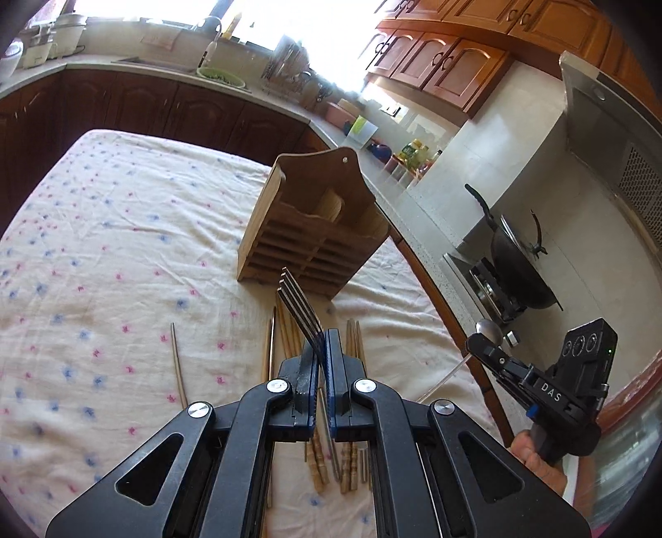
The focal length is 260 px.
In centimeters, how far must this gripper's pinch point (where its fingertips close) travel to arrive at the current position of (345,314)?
24.0

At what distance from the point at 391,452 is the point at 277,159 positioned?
28.3 centimetres

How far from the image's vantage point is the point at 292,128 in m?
1.21

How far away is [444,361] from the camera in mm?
416

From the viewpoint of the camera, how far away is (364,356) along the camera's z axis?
0.33 m

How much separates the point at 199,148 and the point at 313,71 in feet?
4.55

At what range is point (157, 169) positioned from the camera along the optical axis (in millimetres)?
358

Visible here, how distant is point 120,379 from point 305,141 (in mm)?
1308

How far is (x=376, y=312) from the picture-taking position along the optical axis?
408 millimetres

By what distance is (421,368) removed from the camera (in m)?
0.37

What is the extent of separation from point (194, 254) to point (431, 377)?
396mm

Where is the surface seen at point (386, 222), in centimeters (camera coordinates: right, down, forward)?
(8.4, -6.1, 30.5)

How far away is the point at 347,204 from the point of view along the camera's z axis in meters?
0.33

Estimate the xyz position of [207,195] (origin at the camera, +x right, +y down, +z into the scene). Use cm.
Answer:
(-18.3, -12.7, 38.3)

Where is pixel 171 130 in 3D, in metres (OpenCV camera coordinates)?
(-0.734, -0.706, 0.977)

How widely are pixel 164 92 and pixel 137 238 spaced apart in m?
1.10

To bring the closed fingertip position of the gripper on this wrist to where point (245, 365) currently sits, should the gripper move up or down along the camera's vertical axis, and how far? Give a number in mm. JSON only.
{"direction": "down", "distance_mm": 57}

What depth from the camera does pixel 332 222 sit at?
0.27 m

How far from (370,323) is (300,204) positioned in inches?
7.99

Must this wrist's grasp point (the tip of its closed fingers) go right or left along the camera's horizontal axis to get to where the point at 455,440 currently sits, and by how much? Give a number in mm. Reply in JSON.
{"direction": "right", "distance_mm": 41}

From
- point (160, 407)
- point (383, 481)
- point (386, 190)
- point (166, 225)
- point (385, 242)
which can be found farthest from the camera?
point (386, 190)

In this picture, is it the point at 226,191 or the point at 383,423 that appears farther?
the point at 226,191

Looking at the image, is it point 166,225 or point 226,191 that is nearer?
point 166,225

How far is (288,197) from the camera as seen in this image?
11.78 inches

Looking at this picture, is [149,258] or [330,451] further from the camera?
[149,258]

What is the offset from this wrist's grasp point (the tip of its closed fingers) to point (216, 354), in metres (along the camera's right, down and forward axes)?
(-0.098, 0.045, 0.093)

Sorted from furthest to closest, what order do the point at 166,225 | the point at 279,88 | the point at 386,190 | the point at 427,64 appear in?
the point at 279,88 → the point at 427,64 → the point at 386,190 → the point at 166,225
